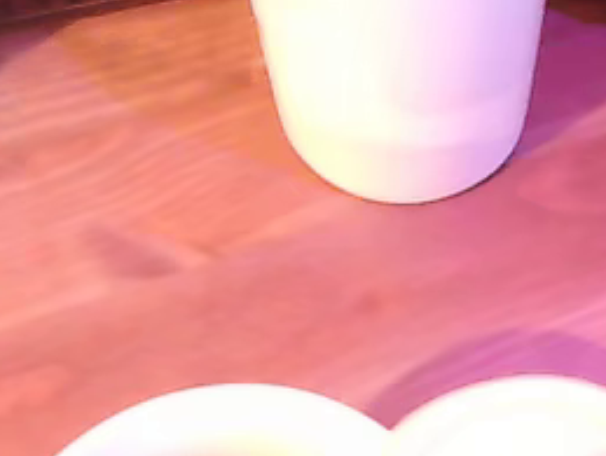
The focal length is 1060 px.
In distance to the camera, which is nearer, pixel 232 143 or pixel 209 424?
pixel 209 424

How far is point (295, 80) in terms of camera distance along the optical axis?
255 mm

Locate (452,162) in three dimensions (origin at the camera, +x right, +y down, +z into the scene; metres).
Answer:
(0.037, -0.017, 0.268)

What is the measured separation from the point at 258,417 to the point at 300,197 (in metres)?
0.111

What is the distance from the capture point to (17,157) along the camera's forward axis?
300mm

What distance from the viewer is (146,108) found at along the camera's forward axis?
30.4 cm

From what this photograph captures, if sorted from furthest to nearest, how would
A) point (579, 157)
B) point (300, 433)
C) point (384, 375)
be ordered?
point (579, 157)
point (384, 375)
point (300, 433)

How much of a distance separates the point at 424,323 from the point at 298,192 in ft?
0.164

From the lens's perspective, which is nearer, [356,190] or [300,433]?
[300,433]

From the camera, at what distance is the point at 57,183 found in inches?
11.65

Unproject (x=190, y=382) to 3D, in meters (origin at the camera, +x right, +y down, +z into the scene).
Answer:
(-0.028, 0.038, 0.267)

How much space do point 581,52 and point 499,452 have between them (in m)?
0.226

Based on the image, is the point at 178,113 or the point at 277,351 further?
the point at 178,113

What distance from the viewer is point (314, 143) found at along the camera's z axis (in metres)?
0.274

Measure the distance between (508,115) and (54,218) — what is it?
0.394ft

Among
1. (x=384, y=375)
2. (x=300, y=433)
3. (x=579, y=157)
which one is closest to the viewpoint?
(x=300, y=433)

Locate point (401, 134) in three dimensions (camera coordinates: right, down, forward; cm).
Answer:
(2.3, -2.2, 25.6)

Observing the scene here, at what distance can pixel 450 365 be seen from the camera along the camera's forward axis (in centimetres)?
26.2

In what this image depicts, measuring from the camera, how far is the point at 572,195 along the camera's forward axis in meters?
0.281

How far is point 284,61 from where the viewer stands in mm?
254

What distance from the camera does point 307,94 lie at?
0.256 meters

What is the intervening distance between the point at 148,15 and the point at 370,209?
0.087 meters
